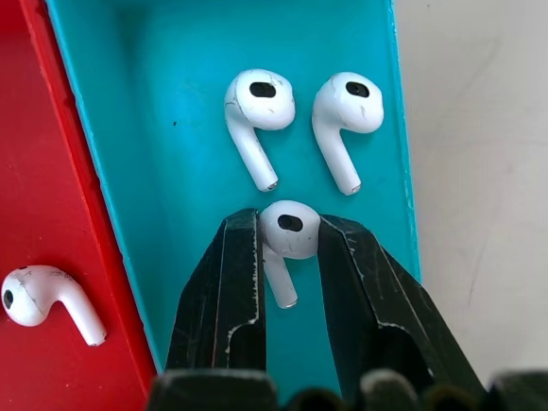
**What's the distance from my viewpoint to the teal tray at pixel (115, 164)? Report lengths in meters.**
About 0.088 meters.

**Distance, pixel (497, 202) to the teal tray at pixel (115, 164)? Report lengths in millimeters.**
About 108 millimeters.

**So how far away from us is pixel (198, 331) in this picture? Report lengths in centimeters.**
About 6.0 centimeters.

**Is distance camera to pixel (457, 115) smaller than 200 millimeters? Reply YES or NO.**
YES.

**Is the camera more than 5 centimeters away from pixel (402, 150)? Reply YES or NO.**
YES.

